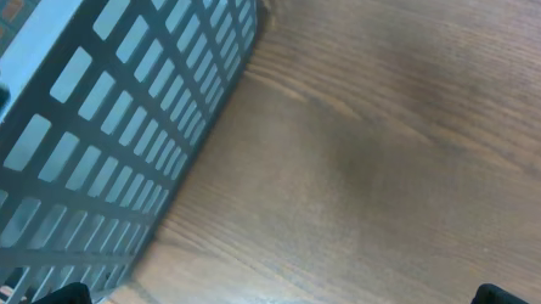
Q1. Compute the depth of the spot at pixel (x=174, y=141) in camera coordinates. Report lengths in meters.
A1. The spot at pixel (x=174, y=141) appears at a camera distance of 0.322 m.

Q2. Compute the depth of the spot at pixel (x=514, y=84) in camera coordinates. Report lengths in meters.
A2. The spot at pixel (x=514, y=84) appears at a camera distance of 0.397 m.

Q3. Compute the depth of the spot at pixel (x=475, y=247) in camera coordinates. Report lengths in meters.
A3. The spot at pixel (x=475, y=247) appears at a camera distance of 0.355 m.

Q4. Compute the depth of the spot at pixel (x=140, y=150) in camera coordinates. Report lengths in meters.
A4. The spot at pixel (x=140, y=150) appears at a camera distance of 0.270 m.

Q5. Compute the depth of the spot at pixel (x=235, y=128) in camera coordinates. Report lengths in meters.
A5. The spot at pixel (x=235, y=128) appears at a camera distance of 0.421 m.

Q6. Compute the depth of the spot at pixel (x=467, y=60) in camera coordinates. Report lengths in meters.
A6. The spot at pixel (x=467, y=60) appears at a camera distance of 0.411 m.

